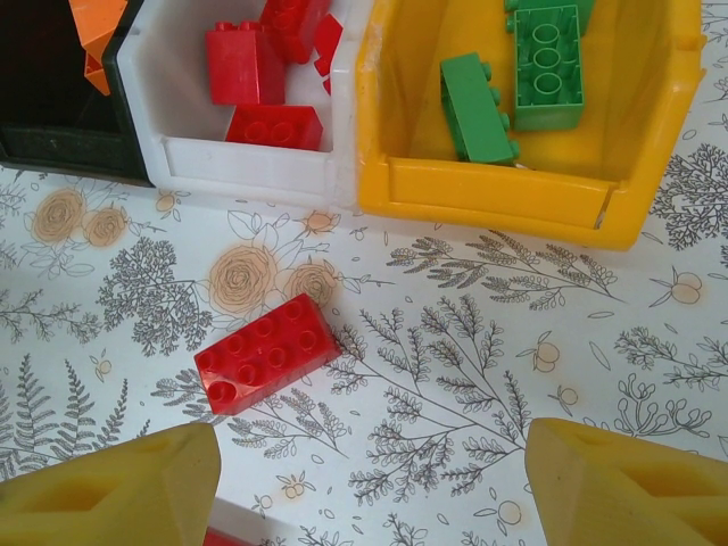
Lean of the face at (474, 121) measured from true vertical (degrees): 89
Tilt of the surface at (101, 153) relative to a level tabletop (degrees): 47
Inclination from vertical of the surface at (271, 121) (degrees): 79
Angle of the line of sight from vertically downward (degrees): 23
